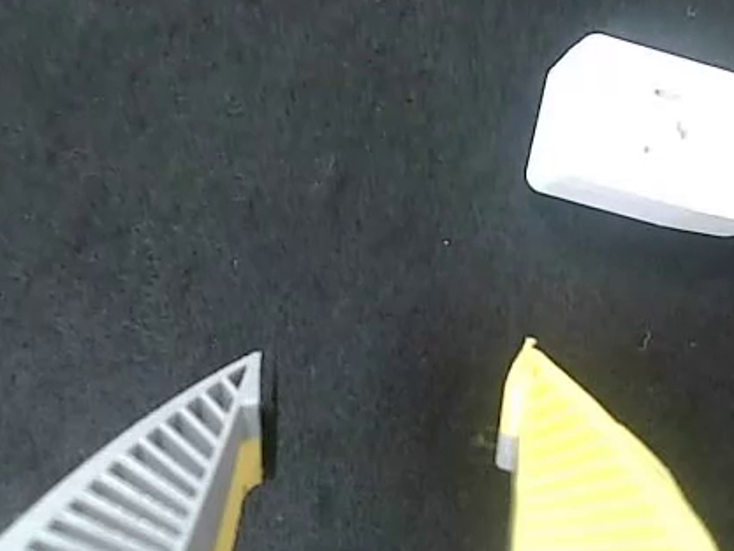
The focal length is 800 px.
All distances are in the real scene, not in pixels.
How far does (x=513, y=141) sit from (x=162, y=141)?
0.256 feet

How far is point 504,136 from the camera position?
0.179 meters

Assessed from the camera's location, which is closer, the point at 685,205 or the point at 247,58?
the point at 685,205

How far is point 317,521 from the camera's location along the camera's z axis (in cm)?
16.9

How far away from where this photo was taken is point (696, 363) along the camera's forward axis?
0.175 m

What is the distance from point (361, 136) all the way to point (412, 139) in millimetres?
11

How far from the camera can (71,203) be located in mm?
175

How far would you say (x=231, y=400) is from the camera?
4.39 inches

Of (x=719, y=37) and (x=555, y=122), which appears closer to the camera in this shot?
(x=555, y=122)

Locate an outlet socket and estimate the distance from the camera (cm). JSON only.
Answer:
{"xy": [673, 132], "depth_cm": 15.9}

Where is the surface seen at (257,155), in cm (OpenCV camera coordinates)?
(-2.4, -2.7, 17.7)

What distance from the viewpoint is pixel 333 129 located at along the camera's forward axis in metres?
0.178

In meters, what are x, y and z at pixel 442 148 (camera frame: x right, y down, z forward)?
(0.017, -0.028, 0.178)

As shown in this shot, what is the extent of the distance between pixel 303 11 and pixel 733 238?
0.348ft

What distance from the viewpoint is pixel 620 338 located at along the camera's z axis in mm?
175

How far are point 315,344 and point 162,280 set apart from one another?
1.44 inches

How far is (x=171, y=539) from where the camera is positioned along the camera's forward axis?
87mm
